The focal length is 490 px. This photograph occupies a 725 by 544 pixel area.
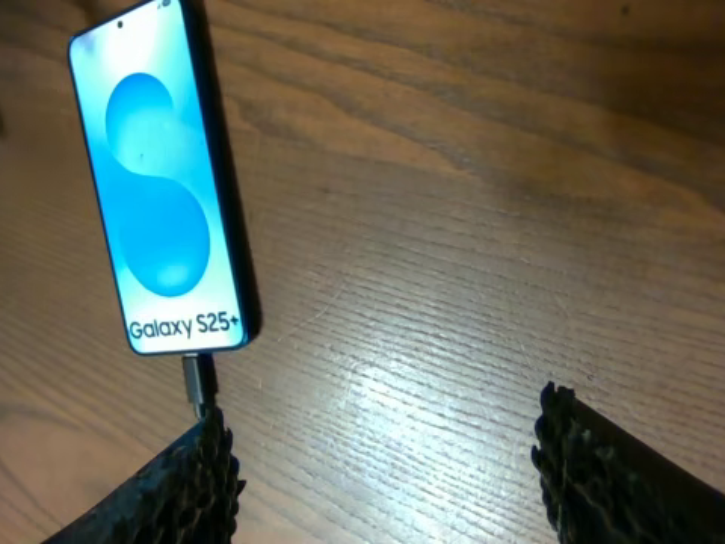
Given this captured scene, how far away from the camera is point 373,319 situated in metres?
0.20

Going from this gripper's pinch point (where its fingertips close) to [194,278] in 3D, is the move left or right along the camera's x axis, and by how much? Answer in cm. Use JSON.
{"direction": "left", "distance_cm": 7.6}

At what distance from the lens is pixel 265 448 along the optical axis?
0.750 feet

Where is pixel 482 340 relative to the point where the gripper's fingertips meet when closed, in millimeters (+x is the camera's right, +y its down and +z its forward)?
(44, -9, 89)

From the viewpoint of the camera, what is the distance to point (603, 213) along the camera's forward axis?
0.16 m

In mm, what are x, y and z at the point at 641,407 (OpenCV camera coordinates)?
(96, 47, 166)

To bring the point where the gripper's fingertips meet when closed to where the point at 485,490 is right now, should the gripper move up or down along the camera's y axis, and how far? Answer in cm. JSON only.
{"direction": "down", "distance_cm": 5.1}

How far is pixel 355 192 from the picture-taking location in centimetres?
19.4

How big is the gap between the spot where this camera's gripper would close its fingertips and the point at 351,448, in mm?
124

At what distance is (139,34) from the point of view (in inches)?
8.29

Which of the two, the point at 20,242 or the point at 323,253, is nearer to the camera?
the point at 323,253

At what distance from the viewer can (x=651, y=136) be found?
0.15 meters

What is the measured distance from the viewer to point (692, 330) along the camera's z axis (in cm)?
15.7

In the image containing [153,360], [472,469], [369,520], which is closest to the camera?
[472,469]

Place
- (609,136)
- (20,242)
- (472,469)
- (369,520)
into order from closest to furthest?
(609,136)
(472,469)
(369,520)
(20,242)

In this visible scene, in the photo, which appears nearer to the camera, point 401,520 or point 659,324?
point 659,324

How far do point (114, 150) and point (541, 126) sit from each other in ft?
0.61

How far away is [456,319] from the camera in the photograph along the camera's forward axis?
7.33 inches

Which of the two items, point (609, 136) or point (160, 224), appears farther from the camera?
point (160, 224)

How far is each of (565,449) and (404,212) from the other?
0.400 feet

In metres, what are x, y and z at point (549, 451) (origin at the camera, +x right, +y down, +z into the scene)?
(0.032, 0.030, 0.083)

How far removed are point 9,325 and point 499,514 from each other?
283 millimetres

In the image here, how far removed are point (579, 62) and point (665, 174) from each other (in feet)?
0.15

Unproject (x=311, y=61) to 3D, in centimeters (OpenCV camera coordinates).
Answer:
(-2.0, -8.3, 19.3)

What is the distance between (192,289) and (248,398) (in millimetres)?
56

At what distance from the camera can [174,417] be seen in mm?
248

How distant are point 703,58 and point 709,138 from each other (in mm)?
24
